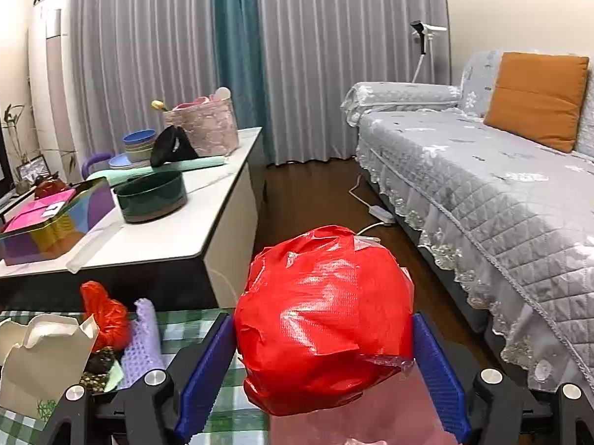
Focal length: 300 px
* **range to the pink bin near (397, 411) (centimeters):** 43.4
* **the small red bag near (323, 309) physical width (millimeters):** 70
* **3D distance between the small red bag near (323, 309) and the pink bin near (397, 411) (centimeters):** 43.5
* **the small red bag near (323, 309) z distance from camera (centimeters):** 10.4
